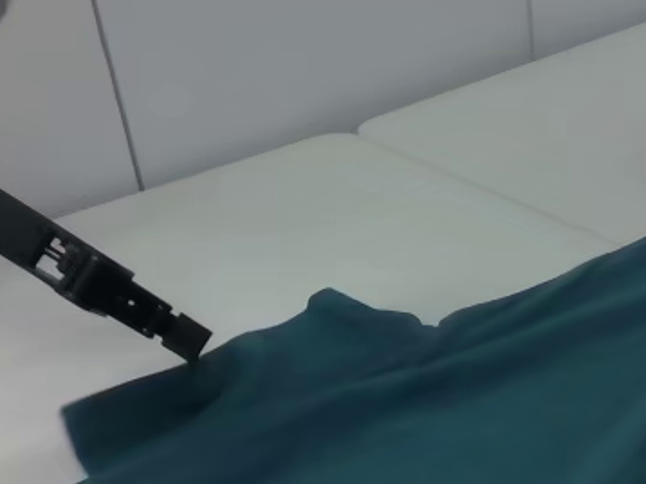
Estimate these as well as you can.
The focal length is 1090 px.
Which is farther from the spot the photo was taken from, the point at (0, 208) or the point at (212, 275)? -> point at (212, 275)
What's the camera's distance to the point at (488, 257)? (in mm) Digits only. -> 656
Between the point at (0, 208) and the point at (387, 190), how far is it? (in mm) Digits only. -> 350
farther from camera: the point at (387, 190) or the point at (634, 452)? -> point at (387, 190)
